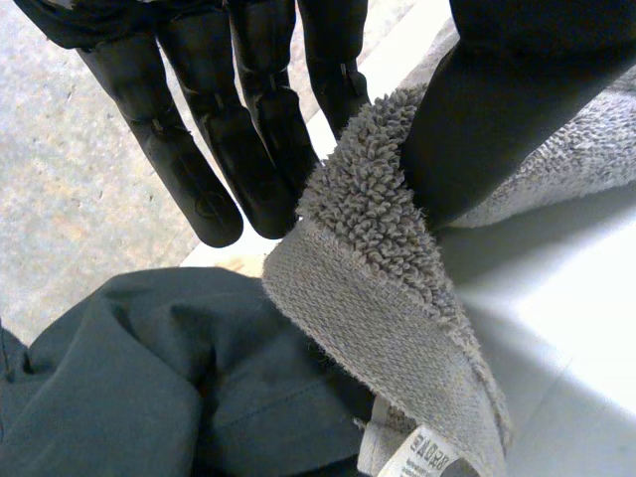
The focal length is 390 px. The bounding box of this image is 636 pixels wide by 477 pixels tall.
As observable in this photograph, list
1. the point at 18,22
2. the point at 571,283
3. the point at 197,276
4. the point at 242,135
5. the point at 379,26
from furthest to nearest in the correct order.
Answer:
1. the point at 379,26
2. the point at 18,22
3. the point at 197,276
4. the point at 571,283
5. the point at 242,135

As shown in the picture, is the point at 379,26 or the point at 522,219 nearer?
the point at 522,219

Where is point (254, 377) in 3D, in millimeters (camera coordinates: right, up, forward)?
(-32, -67, 192)

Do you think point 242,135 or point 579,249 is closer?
point 242,135

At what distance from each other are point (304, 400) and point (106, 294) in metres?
0.137

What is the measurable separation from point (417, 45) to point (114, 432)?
558 mm

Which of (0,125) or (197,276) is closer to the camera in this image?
(197,276)

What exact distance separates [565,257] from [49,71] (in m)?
0.595

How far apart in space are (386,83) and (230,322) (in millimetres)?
422

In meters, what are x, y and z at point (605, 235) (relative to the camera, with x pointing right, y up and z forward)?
(0.131, 0.003, 0.177)

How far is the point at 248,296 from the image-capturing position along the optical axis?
22.3cm

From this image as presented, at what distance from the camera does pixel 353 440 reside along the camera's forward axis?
16.3 cm

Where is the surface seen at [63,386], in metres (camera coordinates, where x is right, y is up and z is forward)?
(-0.116, -0.065, 0.175)

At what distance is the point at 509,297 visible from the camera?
18.6 centimetres

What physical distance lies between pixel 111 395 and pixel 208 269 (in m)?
0.099

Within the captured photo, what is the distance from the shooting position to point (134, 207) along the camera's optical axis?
56.9 centimetres

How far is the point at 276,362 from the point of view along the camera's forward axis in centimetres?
19.5

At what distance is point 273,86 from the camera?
13.8cm

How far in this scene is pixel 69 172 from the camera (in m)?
0.522

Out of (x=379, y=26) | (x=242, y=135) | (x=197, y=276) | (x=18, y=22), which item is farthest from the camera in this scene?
(x=379, y=26)

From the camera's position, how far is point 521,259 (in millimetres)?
195

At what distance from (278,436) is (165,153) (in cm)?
12.7

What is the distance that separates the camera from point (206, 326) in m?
0.209
